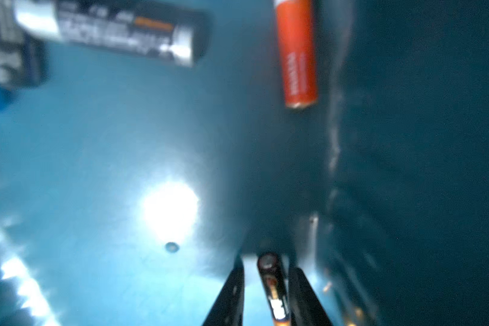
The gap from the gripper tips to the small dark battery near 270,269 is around 0.010 m.
